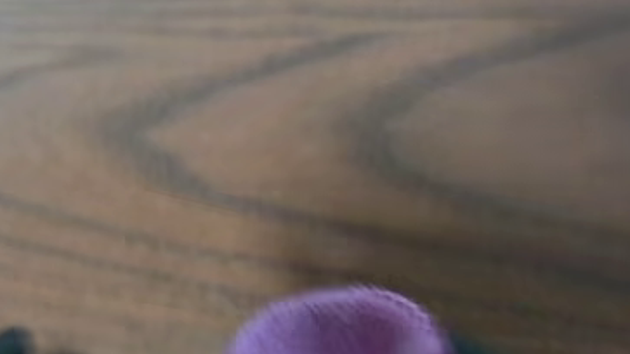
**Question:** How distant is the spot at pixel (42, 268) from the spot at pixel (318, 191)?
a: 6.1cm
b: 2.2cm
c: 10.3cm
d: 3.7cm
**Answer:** c

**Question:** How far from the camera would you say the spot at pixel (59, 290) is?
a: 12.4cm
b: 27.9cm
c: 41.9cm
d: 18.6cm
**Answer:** d

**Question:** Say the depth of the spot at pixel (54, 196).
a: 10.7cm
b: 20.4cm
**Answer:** b

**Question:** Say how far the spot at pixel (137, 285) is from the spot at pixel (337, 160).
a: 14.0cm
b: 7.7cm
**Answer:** b

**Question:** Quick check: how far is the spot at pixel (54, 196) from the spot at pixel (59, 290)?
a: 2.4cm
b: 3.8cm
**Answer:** b

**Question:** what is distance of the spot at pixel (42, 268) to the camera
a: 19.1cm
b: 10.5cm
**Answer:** a

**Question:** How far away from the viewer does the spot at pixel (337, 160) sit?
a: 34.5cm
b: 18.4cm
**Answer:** b

